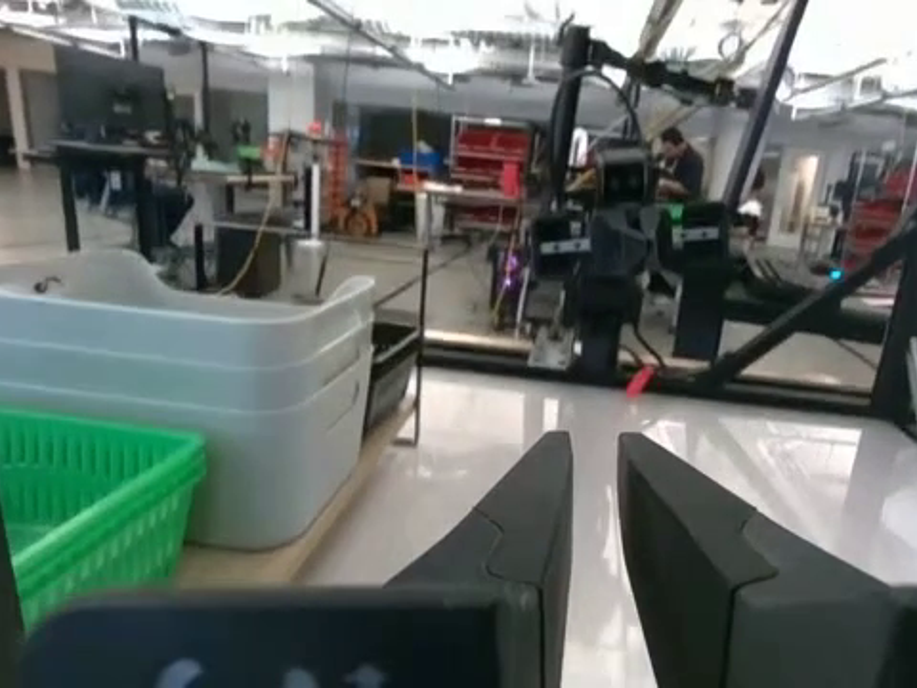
[request] Relative move from jaws to the green basket @ <96, 478>? Measure in centimetres. Tell me briefly.
[reply] 23.7 cm to the left, 11.3 cm down and 17.4 cm forward.
[request] In order to align with the white basket @ <281, 451>, should the arm translate left or right? Tell me briefly.
[reply] left
[request] Robot, how far forward along the gripper's pointing direction is the white basket @ <281, 451> from your fingertips? Measure in centimetres. Tell me briefly.
[reply] 18.7 cm along the approach axis.
